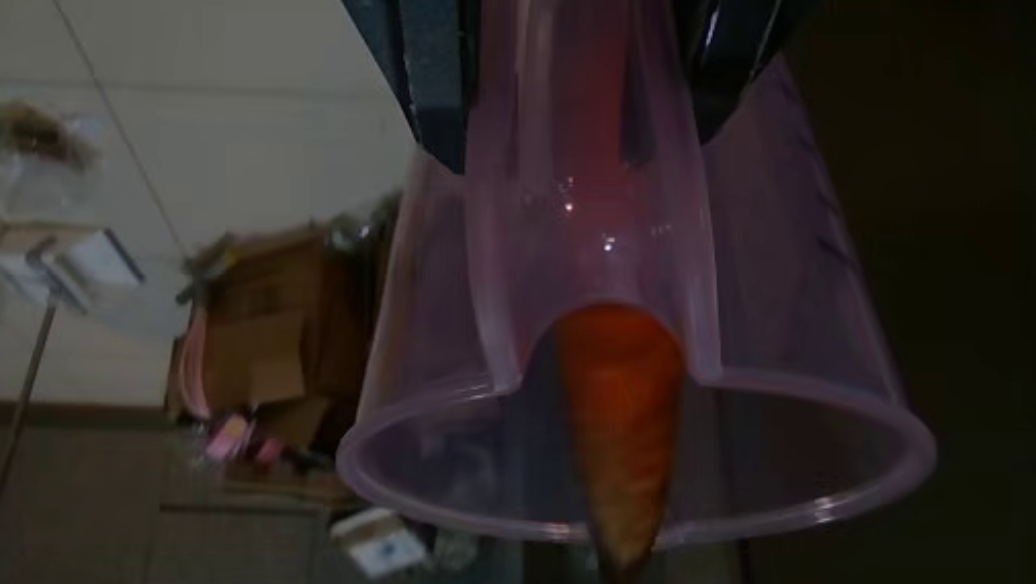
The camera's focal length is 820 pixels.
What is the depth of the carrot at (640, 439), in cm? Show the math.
True size ≈ 1.4 cm
Endpoints: (576, 450), (677, 433)
Size in pixels = √((677 − 576)² + (450 − 433)²) = 102 px
Distance = focal length × true size / size in pixels = 820 × 1.4 / 102 = 11.3 cm
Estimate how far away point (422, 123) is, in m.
0.082
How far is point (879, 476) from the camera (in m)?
0.116
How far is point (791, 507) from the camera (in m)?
0.132
